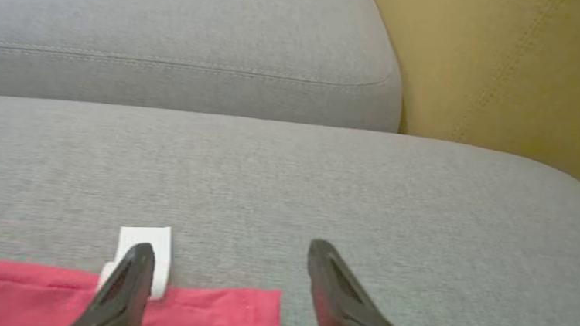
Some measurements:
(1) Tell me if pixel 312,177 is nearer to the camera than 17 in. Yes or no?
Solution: Yes.
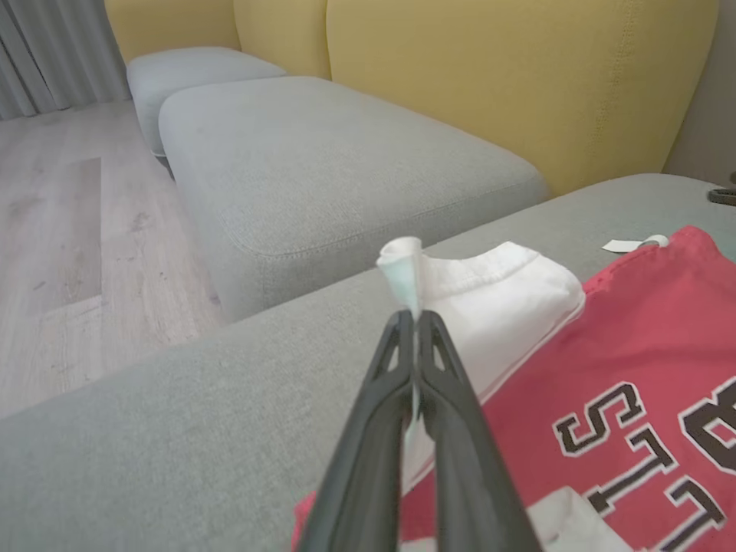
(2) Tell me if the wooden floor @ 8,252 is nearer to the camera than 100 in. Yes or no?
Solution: Yes.
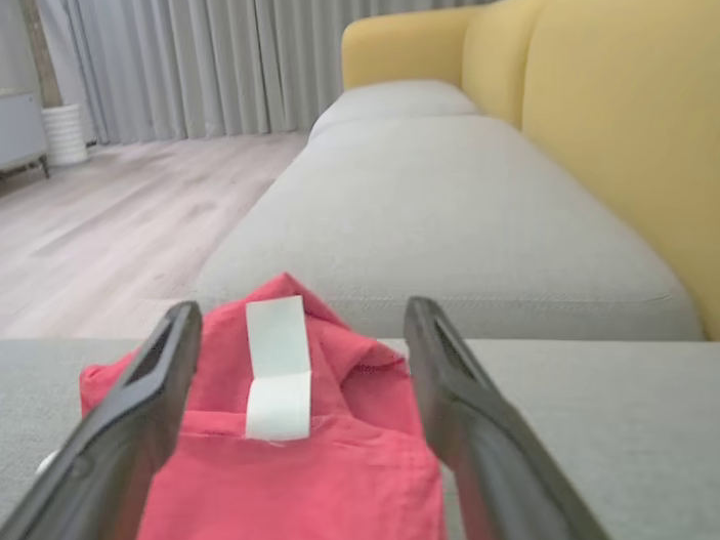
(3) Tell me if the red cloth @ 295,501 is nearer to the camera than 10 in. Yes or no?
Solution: Yes.
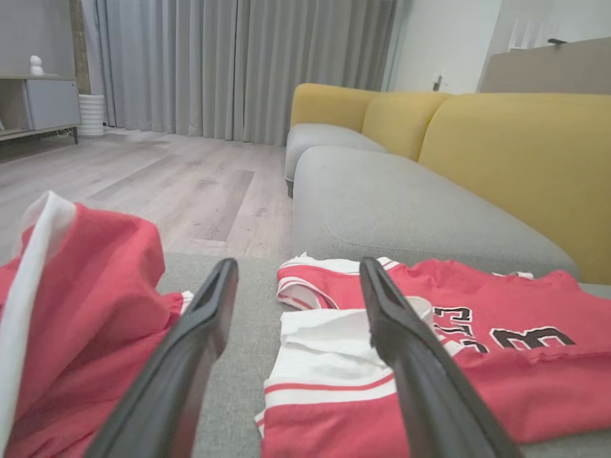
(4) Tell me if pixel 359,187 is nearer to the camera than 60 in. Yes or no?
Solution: Yes.
